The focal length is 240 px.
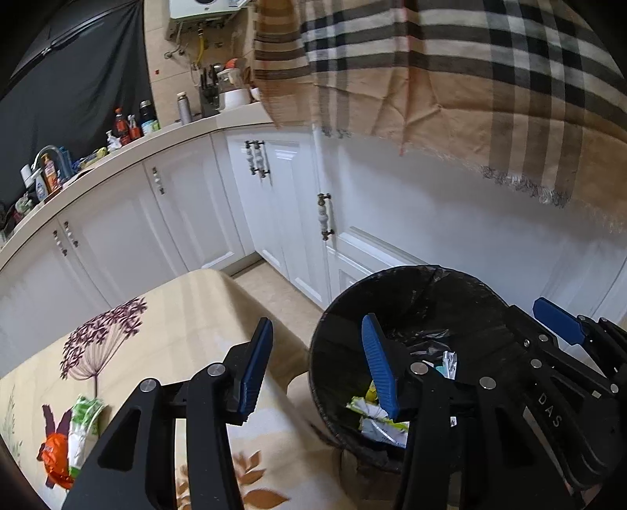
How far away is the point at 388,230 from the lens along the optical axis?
0.430m

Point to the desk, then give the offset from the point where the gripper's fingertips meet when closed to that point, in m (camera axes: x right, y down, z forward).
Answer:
(188, 314), offset (-0.124, 0.014, 0.075)

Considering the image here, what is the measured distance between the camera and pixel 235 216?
1.051 meters

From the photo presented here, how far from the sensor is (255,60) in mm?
289

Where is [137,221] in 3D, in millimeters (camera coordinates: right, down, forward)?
(-714, -166, 753)

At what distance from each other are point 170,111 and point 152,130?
0.155 m

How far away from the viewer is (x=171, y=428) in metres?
0.058

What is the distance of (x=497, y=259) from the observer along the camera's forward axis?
10.66 inches

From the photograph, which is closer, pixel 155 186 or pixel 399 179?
pixel 399 179

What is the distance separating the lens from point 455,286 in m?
0.304

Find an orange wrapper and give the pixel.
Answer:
[56,457]

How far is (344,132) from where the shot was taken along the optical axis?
0.316 m

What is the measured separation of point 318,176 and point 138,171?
706 mm

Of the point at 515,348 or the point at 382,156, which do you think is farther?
the point at 382,156

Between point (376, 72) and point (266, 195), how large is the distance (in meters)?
0.608

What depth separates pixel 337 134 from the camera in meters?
0.329

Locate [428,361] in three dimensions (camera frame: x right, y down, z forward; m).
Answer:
(0.170, 0.150, 0.318)

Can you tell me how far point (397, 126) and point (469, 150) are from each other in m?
0.088

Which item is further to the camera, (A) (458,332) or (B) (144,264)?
(B) (144,264)
